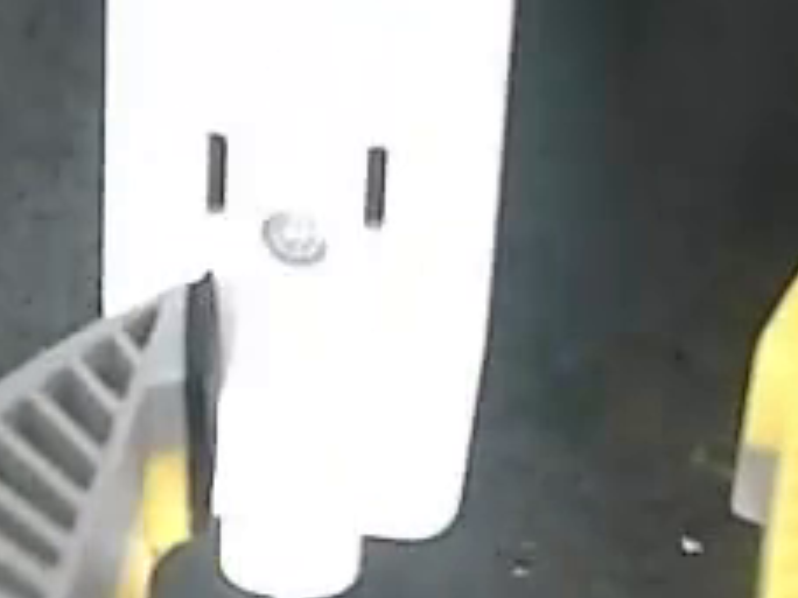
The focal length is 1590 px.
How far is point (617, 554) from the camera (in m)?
0.142
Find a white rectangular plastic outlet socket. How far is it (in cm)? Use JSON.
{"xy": [309, 194], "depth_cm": 12.0}
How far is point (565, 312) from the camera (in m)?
0.139
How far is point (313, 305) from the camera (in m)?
0.121
